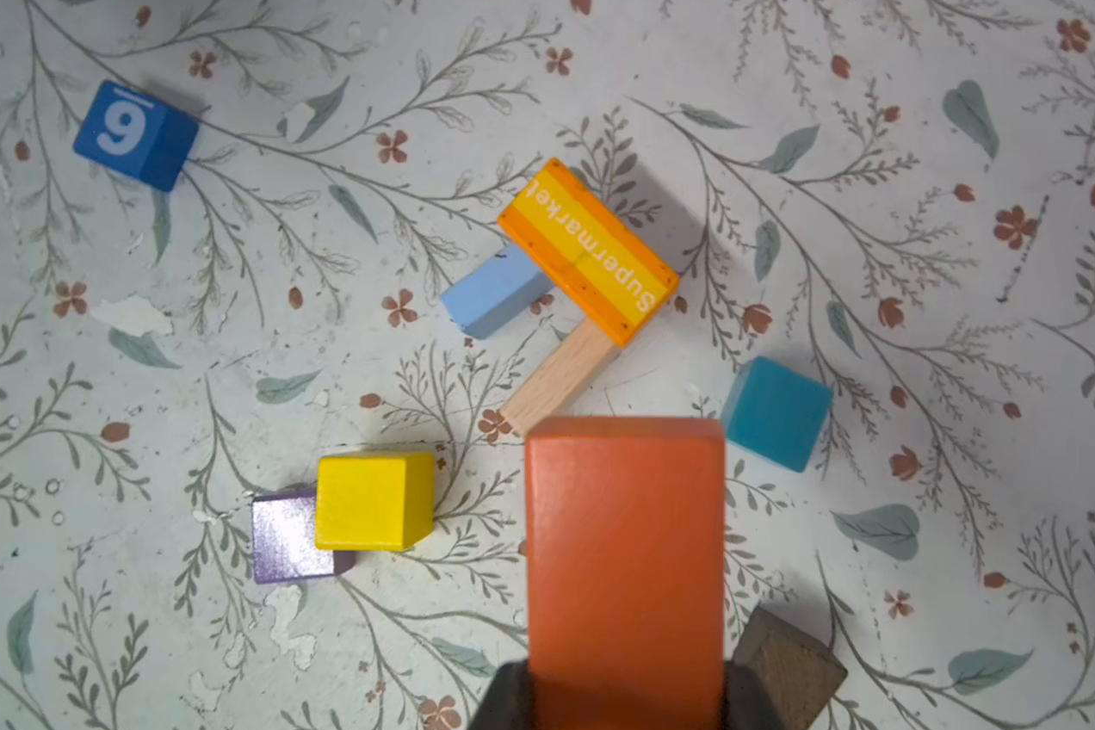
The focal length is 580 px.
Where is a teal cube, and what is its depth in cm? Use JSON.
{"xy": [775, 412], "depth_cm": 19.7}
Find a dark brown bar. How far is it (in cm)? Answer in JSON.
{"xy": [788, 672], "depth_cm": 19.7}
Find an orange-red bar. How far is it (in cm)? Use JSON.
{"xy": [623, 584], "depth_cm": 8.3}
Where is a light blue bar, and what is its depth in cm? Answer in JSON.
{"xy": [493, 298], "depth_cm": 20.2}
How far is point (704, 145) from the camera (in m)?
0.236
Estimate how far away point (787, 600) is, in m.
0.221
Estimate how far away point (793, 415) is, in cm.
19.7
